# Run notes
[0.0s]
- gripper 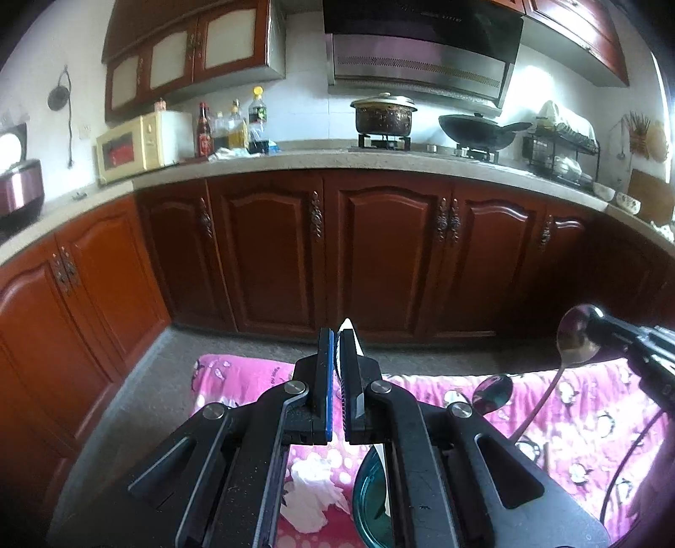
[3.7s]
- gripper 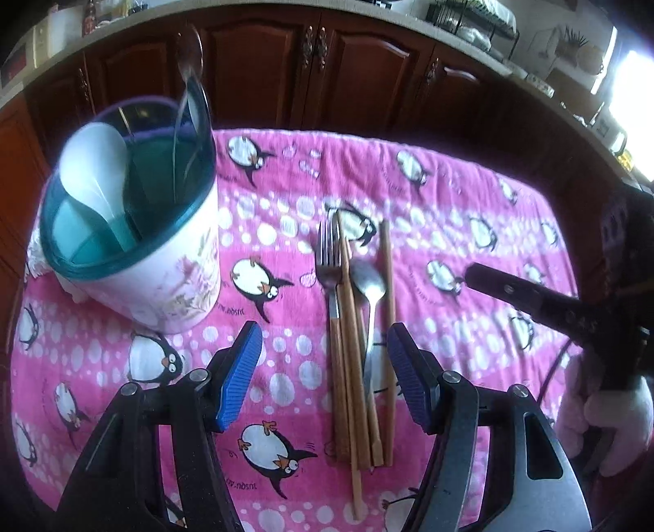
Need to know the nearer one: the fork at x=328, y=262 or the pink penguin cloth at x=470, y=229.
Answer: The fork.
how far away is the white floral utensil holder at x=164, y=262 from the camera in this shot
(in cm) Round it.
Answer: 10 cm.
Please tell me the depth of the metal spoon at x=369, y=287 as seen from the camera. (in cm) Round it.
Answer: 22 cm.
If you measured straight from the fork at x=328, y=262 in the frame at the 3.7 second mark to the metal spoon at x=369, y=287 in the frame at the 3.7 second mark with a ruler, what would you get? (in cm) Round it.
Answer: 4 cm.
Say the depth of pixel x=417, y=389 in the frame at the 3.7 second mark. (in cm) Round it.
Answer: 8 cm.
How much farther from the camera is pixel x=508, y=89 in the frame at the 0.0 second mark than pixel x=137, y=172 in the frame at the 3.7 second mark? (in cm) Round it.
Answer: 69 cm.
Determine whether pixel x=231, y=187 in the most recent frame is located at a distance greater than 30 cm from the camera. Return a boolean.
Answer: False
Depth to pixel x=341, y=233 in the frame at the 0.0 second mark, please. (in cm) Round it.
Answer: 83 cm.
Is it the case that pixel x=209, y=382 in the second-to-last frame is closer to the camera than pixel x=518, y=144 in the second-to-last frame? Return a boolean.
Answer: True
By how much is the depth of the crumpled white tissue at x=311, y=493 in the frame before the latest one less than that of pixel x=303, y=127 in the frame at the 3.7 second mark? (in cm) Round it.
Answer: 62 cm.
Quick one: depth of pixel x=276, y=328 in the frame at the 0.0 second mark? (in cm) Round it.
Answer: 105 cm.
